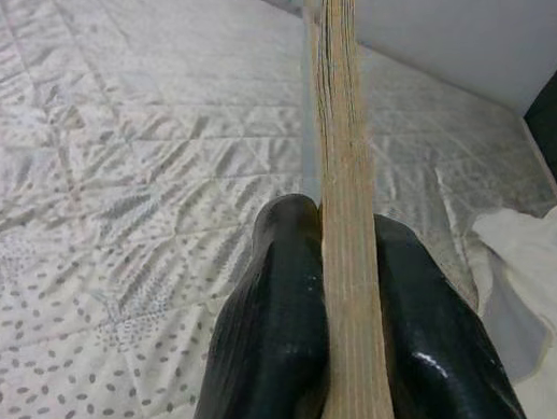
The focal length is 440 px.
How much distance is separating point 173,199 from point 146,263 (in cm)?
11.3

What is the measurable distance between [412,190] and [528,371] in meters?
0.403

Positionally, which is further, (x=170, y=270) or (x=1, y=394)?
(x=170, y=270)

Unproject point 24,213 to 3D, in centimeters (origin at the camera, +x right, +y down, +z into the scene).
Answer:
(-28.6, 0.4, 51.0)

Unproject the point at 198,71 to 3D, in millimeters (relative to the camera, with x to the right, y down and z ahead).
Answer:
(-158, -272, 862)

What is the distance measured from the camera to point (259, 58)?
3.244 feet

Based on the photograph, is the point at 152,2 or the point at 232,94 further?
the point at 152,2

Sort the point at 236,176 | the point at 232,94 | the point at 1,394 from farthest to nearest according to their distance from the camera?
1. the point at 232,94
2. the point at 236,176
3. the point at 1,394

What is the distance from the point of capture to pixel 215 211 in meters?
0.602

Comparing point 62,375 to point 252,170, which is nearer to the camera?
point 62,375

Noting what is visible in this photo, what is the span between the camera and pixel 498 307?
0.552 metres

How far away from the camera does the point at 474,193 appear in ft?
2.836

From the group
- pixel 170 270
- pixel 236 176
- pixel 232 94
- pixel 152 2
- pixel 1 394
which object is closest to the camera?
pixel 1 394

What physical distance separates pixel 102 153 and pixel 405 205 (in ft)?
1.618

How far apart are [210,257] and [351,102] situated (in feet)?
1.563

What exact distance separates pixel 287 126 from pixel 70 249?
0.451 metres

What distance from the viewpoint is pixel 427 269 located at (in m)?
0.067

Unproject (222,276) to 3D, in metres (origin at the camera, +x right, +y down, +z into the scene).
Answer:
(-0.067, 0.079, 0.529)

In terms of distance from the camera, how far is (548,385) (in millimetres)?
427

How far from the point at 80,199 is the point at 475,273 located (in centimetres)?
55.5

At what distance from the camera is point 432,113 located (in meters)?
1.085

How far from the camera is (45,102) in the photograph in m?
0.659

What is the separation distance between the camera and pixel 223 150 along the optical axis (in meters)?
0.704
